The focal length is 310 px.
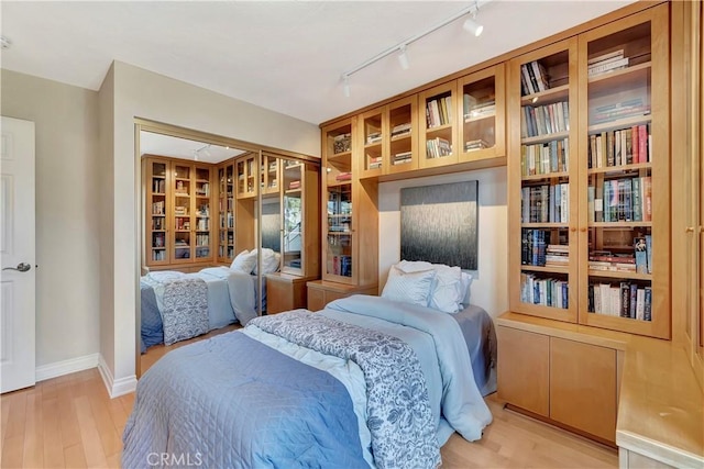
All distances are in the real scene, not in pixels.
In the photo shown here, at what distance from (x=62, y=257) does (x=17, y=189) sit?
0.64 meters

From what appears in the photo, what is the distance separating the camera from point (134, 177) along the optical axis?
2.48m

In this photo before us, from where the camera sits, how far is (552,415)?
1.97 meters

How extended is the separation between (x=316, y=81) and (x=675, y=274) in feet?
9.06

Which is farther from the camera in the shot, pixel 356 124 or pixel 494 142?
pixel 356 124

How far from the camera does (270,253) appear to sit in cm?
348

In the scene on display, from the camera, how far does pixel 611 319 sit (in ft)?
6.36

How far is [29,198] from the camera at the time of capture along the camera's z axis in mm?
2490

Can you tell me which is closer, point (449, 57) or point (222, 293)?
point (449, 57)

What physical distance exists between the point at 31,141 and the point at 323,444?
314 cm

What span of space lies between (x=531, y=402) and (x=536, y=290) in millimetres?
739

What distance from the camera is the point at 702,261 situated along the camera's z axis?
41.9 inches

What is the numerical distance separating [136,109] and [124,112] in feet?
0.30

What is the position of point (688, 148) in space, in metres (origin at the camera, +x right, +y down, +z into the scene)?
(1.60, -0.41, 1.50)

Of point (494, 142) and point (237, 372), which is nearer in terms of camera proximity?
point (237, 372)

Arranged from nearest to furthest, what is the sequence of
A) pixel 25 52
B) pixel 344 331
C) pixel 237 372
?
pixel 237 372 < pixel 344 331 < pixel 25 52

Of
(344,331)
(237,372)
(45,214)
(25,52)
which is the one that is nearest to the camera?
(237,372)

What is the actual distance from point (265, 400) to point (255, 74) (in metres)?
2.42

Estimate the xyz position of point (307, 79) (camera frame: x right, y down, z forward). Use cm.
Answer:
(-38, -131, 267)

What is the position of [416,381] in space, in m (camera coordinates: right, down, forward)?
(0.34, 0.79, 1.68)

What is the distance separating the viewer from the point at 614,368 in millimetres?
1760

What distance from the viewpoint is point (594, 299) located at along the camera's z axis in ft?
6.59

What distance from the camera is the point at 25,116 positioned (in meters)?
2.59
